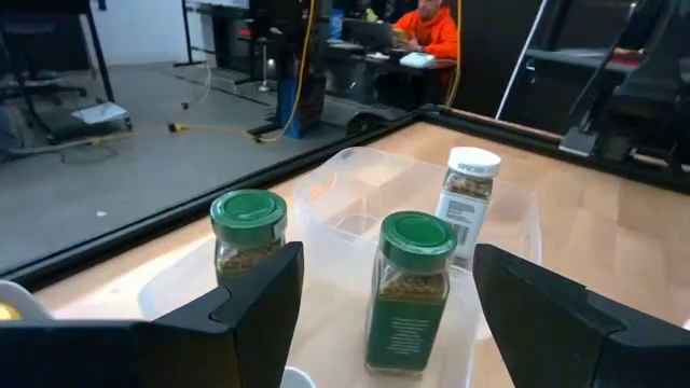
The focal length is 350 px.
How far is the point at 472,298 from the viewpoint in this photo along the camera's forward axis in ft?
1.023

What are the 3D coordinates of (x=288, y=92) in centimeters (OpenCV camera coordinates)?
(-50.0, -88.2, 291.1)

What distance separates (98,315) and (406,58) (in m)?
2.183

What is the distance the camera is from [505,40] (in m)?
2.191

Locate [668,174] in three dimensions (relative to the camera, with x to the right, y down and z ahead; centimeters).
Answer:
(54.1, -4.0, 58.3)

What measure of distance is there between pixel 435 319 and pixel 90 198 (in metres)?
2.464

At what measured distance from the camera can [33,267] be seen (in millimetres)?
278

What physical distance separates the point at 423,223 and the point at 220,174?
244.3cm

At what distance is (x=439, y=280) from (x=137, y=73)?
5440 mm

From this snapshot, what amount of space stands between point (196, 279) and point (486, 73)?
2.455 m

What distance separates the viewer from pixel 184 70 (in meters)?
4.691

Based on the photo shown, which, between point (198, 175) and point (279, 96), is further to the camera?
point (279, 96)

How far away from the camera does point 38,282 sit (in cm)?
27.9

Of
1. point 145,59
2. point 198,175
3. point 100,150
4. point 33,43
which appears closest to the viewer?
point 198,175

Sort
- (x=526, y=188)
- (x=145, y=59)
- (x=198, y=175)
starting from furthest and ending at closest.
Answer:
(x=145, y=59), (x=198, y=175), (x=526, y=188)

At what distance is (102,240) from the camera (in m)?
0.313

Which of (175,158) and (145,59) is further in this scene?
(145,59)

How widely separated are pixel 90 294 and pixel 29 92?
3.827 metres

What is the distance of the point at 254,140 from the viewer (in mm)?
3033

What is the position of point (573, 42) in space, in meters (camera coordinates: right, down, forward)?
(0.686, -0.474, 1.054)

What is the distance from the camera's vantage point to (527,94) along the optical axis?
105.3 centimetres

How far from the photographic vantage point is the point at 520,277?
0.262 feet

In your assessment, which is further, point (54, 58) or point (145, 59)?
point (145, 59)
